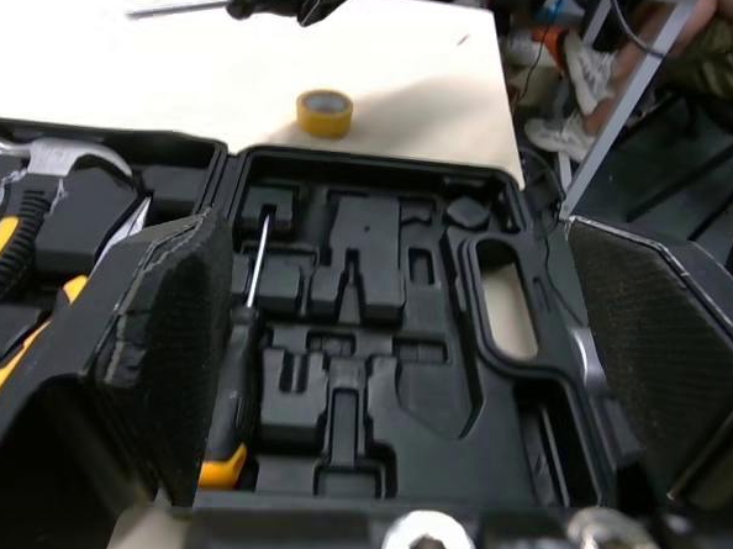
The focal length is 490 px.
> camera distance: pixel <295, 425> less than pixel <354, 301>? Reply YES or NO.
YES
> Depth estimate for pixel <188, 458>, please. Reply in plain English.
Around 2.8 inches.
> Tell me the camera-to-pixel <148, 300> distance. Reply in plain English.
About 2.4 inches.
